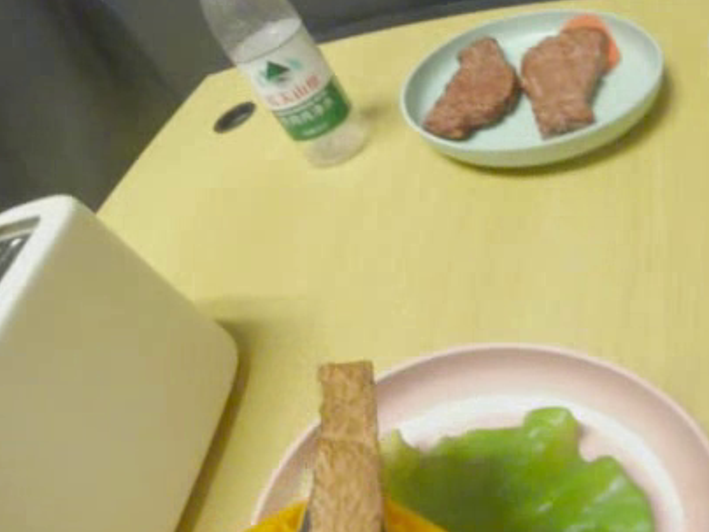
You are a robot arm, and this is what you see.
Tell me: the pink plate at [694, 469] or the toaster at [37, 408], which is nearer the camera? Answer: The pink plate.
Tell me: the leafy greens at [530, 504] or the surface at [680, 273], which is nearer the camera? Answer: The leafy greens at [530, 504].
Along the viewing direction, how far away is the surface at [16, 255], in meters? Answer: 0.244 m.
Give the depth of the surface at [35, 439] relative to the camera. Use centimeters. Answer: 21.7 cm.
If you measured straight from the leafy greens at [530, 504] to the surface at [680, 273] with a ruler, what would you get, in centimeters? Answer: 15.9 cm.
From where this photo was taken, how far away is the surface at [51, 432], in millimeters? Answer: 225 mm.
